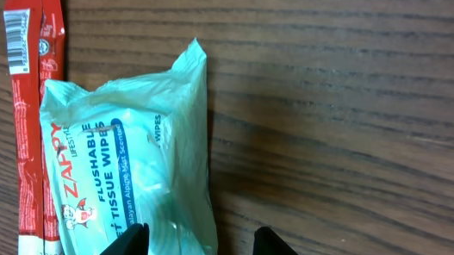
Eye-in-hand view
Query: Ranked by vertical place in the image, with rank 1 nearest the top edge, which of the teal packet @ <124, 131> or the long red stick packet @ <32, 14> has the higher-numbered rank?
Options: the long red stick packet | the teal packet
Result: the teal packet
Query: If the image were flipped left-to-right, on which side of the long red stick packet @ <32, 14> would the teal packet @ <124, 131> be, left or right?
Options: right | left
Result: left
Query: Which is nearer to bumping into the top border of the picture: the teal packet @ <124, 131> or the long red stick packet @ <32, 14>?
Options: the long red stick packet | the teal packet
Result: the long red stick packet
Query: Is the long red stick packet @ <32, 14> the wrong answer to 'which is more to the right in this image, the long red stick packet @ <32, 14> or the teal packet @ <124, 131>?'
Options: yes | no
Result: yes
